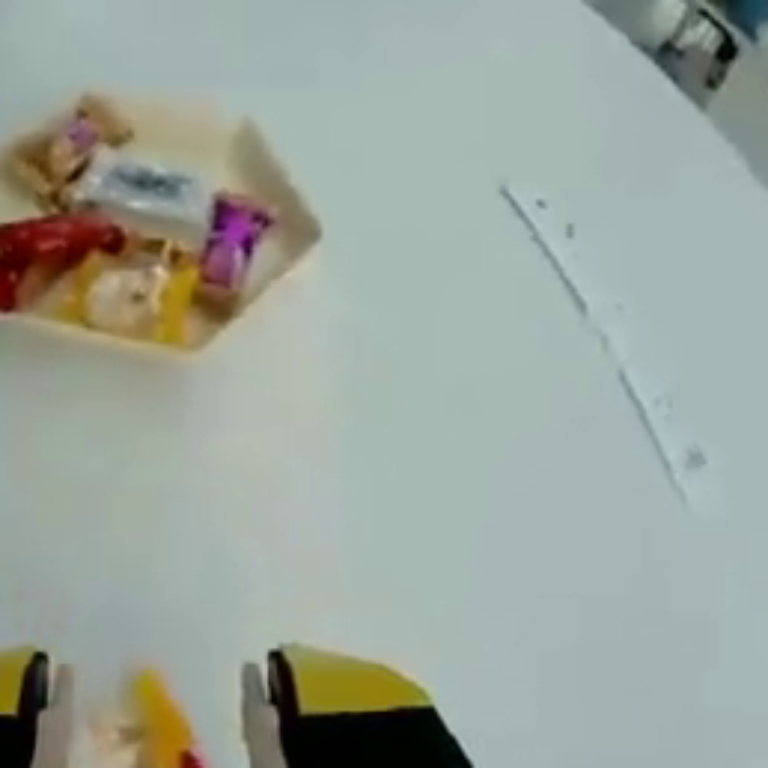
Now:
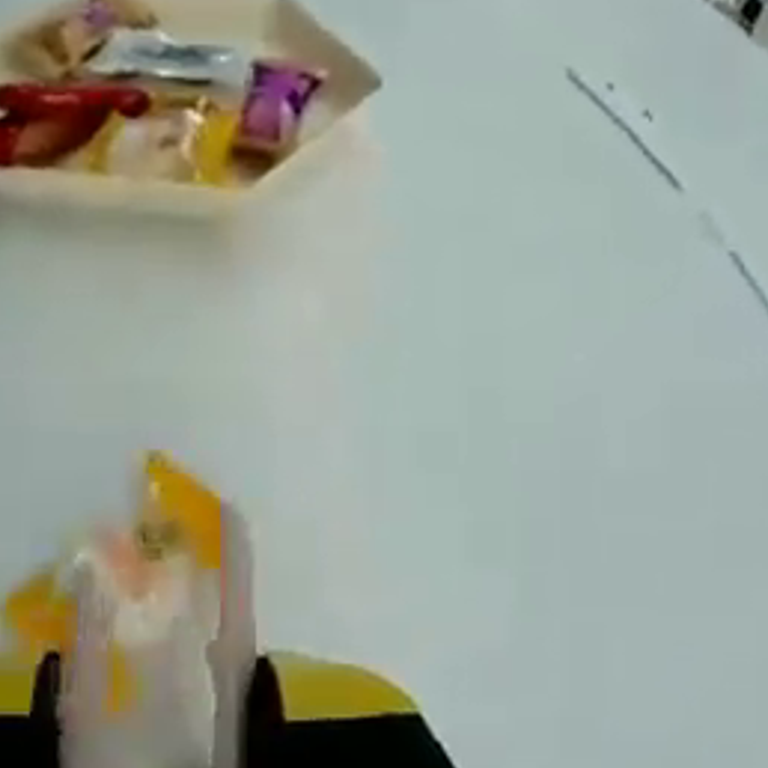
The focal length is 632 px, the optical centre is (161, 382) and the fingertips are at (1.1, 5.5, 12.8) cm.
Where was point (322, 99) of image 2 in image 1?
[273, 240]
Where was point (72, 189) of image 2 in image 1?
[60, 333]
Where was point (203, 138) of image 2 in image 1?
[169, 290]
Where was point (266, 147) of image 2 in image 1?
[222, 296]
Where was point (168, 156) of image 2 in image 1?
[139, 310]
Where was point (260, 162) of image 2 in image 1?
[217, 313]
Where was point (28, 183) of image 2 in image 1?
[23, 323]
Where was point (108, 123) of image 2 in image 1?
[89, 259]
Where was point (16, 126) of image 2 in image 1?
[15, 272]
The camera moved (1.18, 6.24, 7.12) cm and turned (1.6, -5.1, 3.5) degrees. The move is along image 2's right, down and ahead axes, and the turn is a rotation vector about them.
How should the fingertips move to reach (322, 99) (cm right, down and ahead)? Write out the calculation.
Same point in image 1: (273, 240)
Lens distortion: too large to triangulate
Depth ≈ 29.1 cm
Right of the camera ≈ 8.2 cm
Down from the camera ≈ -14.4 cm
Offset = (right, down, depth) − fingertips = (8.2, -14.4, 29.1) − (1.1, 5.5, 12.8) = (7.1, -19.9, 16.3) cm
Between the fingers? no
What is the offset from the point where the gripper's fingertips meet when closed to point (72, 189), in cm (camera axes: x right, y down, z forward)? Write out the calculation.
Same point in image 1: (60, 333)
Lens distortion: small
With the camera's turn undone = (60, 333) rotated by (-1.6, 5.1, -3.5) degrees = (115, 356)
Disparity in y = 356 − 189 = 167 px
Pixels from centre = 356 − 382 = -26 px
Depth = (focal length × move down − pixels from centre × move ahead) / disparity = (632 × 6.24 − (-26) × 7.12) / 167 = (3943.68 − (-185.12)) / 167 = 4128.8 / 167 = 24.7 cm
Right of the camera ≈ -3.6 cm
Down from the camera ≈ -7.9 cm
Offset = (right, down, depth) − fingertips = (-3.6, -7.9, 24.7) − (1.1, 5.5, 12.8) = (-4.7, -13.4, 11.9) cm
Between the fingers? no
